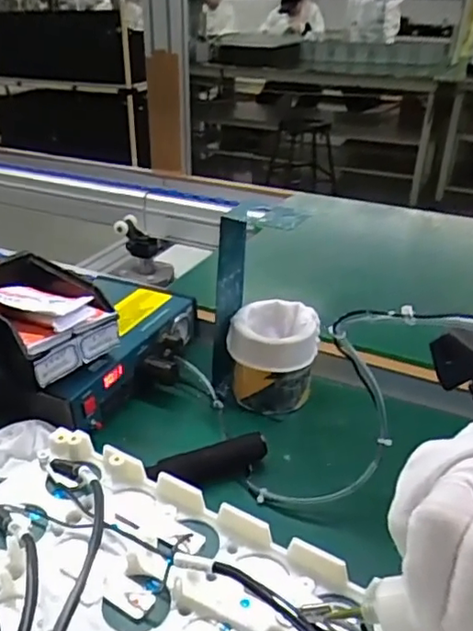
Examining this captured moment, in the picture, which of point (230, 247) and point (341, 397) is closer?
point (230, 247)

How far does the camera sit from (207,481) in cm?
54.2

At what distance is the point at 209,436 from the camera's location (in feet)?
1.969

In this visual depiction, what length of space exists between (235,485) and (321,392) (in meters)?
0.174

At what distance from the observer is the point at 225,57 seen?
264.0 centimetres

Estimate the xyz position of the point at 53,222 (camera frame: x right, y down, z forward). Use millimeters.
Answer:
(-441, -223, 1407)

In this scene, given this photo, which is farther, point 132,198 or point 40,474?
point 132,198

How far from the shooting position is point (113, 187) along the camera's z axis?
127.9 centimetres

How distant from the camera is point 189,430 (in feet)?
2.009

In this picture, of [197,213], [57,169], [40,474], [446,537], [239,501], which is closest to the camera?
[446,537]

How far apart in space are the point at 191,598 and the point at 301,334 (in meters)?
0.350

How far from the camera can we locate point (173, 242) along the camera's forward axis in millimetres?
1233

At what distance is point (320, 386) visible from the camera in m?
0.668

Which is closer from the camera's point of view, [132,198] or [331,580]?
[331,580]

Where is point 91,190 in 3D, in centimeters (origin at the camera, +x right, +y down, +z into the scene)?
(-30.9, -26.5, 124.9)

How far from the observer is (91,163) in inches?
52.34

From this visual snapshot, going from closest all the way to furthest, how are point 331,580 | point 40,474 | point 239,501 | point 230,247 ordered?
1. point 331,580
2. point 40,474
3. point 239,501
4. point 230,247

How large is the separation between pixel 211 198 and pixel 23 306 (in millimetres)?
666

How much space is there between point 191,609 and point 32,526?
103 mm

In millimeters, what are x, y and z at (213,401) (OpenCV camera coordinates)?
(-25, 95, 639)

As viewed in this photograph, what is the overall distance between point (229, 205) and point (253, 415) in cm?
61.4

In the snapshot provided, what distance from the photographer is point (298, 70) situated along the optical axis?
2.714 metres

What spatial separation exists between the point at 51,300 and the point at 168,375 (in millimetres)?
150
